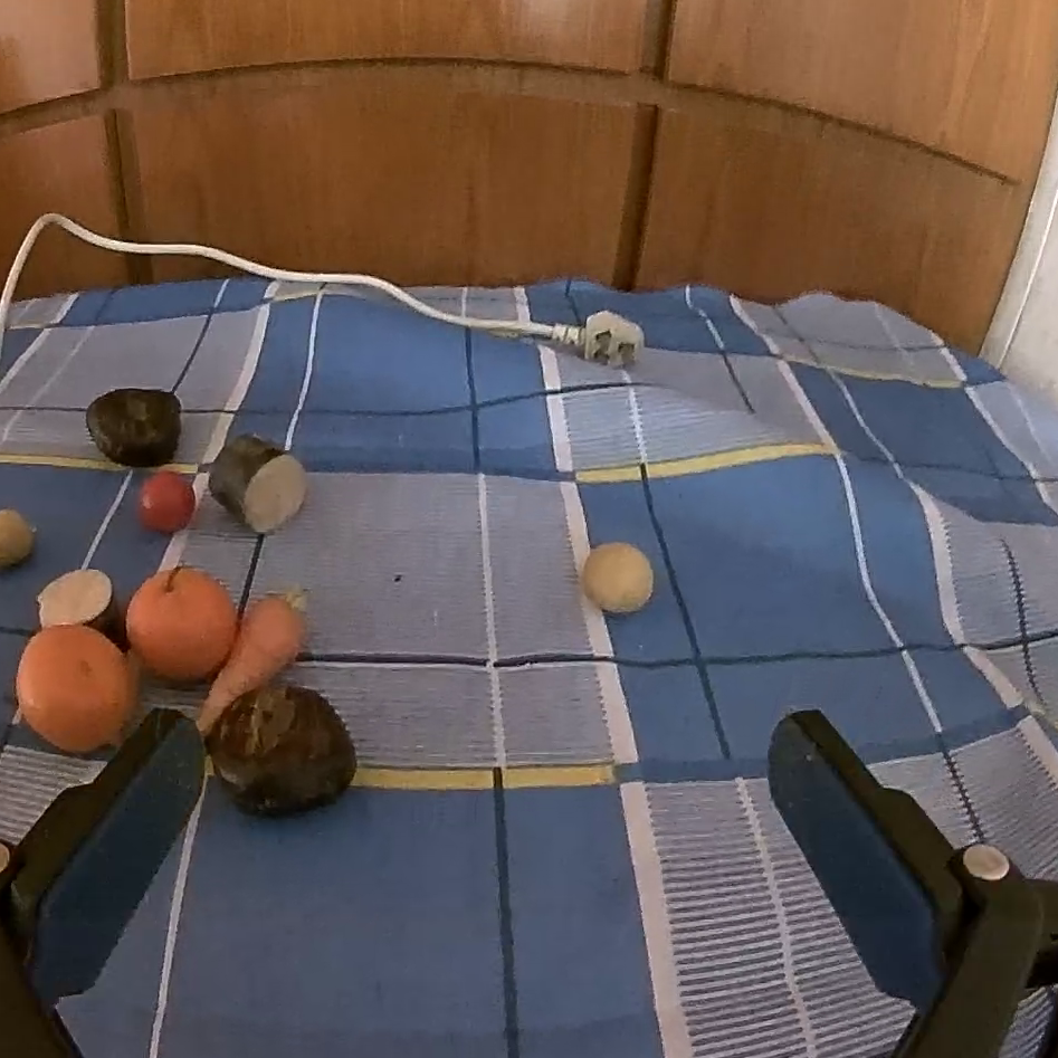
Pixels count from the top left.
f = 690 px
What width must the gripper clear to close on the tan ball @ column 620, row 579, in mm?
Something like 27 mm.
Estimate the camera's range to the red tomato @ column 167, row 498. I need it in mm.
It's about 270 mm away.
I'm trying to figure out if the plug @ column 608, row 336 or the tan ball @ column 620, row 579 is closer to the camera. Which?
Closer: the tan ball
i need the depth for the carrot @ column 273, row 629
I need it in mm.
It's 223 mm away.
